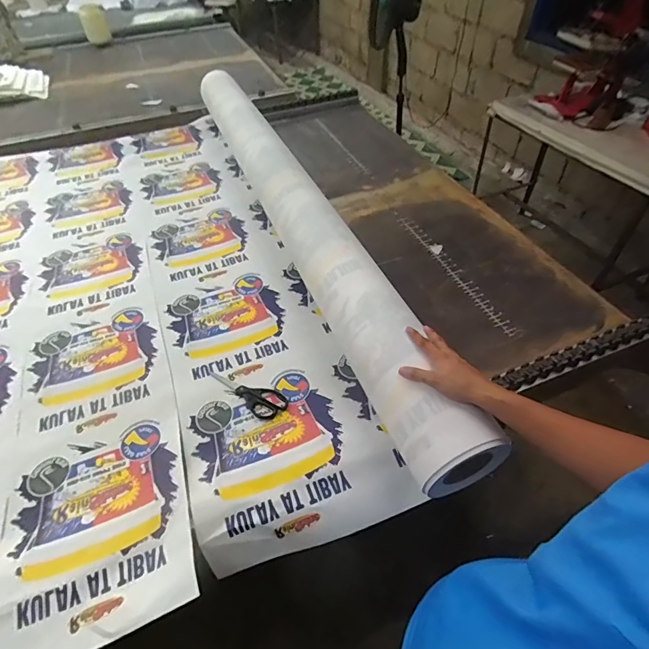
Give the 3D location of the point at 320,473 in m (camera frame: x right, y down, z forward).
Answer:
(-0.008, 0.266, 0.739)

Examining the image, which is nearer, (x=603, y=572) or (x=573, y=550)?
(x=603, y=572)

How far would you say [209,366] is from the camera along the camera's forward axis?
93.8 cm

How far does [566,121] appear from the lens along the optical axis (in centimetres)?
174.1

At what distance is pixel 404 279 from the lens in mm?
1054

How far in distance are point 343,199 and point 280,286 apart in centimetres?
43.1

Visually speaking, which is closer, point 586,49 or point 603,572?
point 603,572

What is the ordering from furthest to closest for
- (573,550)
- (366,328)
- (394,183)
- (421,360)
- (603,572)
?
(394,183)
(366,328)
(421,360)
(573,550)
(603,572)

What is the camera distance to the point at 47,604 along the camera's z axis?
62.2cm

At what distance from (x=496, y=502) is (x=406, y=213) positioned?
1.114 meters

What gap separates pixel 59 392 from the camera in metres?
0.900

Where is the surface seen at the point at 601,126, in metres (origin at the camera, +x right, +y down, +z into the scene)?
(1.121, -0.800, 1.671)

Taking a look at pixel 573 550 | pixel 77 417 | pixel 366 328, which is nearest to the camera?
pixel 573 550

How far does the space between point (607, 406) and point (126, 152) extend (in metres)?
2.214

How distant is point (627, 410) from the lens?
1.639 m

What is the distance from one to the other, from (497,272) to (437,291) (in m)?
0.175

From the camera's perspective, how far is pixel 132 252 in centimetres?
124.9

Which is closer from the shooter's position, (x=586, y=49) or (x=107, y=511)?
(x=107, y=511)

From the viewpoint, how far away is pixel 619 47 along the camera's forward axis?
1.522 m

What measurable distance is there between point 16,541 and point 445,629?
2.269 feet

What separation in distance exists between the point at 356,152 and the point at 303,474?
1406 mm

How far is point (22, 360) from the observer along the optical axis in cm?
96.8

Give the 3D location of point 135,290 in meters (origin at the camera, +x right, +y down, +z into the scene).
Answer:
(-0.513, -0.092, 1.125)
